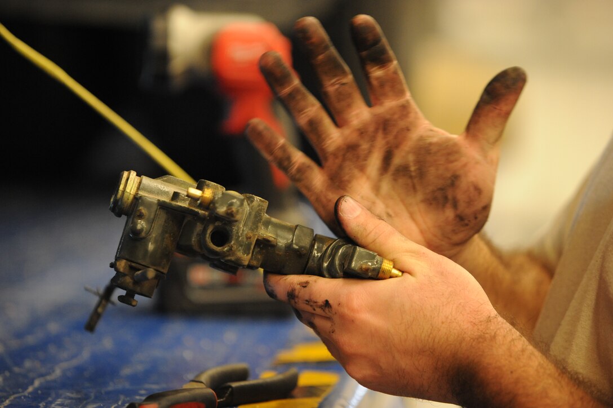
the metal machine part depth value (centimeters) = 56.6
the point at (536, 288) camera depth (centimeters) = 74.7
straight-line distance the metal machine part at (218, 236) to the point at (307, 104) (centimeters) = 16.2
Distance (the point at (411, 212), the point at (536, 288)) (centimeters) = 15.9
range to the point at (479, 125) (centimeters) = 65.5
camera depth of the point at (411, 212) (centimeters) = 66.9
